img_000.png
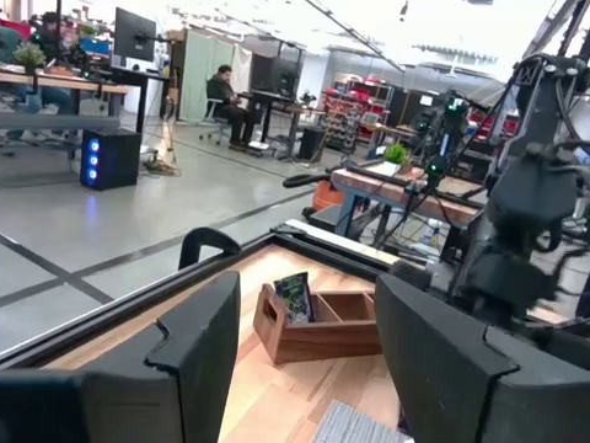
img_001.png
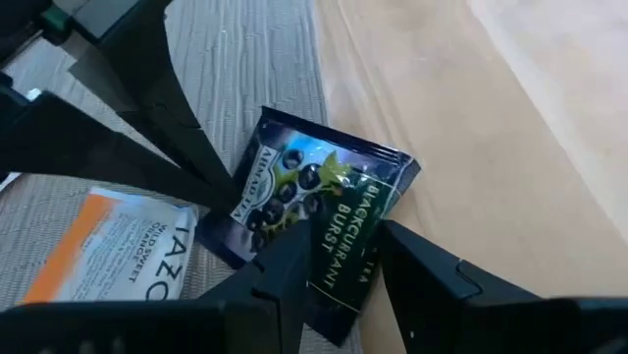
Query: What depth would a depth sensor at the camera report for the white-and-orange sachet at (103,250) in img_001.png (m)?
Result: 0.14 m
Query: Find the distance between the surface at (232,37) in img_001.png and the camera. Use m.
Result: 0.19 m
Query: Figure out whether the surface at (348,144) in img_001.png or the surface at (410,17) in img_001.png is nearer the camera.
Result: the surface at (348,144) in img_001.png
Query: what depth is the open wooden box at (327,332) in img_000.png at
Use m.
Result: 0.48 m
